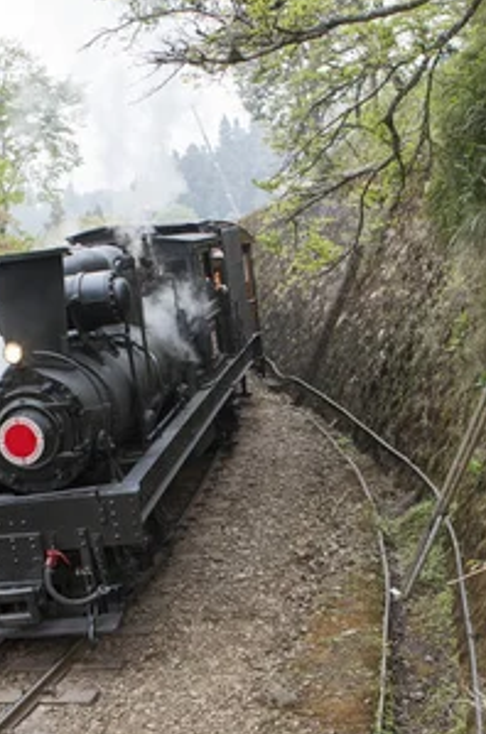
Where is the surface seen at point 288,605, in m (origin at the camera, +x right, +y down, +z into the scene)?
(0.38, 1.99, 7.64)

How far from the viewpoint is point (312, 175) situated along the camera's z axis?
10.6 meters

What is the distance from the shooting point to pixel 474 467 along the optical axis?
26.4 feet

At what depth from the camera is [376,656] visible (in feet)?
21.8

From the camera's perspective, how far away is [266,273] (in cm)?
2280

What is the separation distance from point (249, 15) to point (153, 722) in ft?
17.2

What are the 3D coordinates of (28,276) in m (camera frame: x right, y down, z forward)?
(-1.66, -0.70, 7.19)

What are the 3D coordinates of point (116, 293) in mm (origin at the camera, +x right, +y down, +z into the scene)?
(-1059, -605, 7790)

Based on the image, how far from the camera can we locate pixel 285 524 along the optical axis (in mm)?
9674

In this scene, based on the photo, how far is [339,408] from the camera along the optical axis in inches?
559

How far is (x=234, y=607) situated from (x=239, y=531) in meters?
1.92

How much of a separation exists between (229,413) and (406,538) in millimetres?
4890

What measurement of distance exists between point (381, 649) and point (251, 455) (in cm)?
615

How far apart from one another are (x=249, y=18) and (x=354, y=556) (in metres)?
4.74

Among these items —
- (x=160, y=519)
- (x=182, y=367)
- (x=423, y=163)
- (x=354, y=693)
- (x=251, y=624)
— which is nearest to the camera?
(x=354, y=693)

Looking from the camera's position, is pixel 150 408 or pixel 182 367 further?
pixel 182 367

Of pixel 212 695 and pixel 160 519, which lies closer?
pixel 212 695

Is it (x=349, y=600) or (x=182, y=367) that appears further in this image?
(x=182, y=367)

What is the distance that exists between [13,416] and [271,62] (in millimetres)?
3923

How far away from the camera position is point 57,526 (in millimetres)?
6975

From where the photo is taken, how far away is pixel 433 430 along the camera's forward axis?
1035cm

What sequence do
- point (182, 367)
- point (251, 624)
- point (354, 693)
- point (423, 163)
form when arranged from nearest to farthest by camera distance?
point (354, 693) < point (251, 624) < point (182, 367) < point (423, 163)

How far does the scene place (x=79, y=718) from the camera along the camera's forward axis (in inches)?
236
